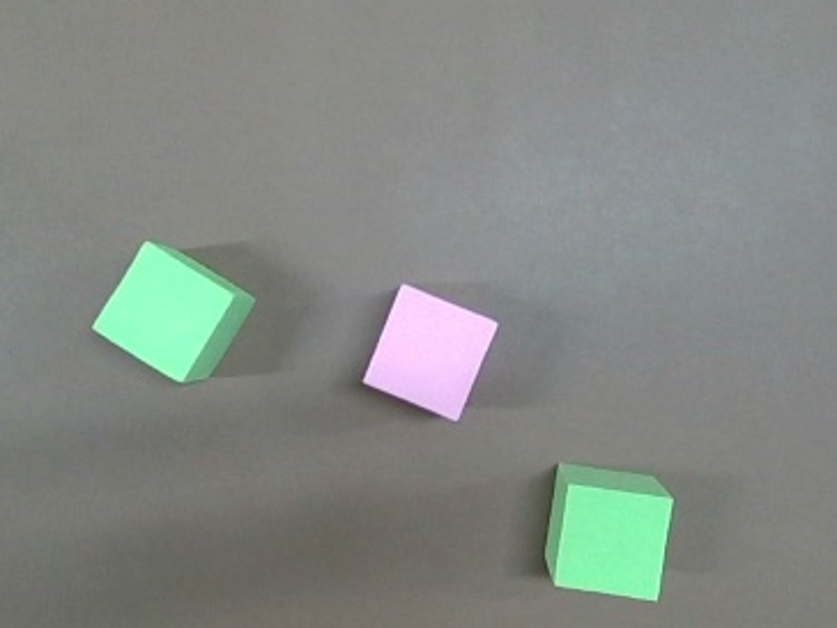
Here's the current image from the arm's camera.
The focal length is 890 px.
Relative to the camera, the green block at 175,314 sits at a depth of 50.0 cm.
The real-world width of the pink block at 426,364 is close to 5.6 cm.
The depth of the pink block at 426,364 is 49.9 cm.
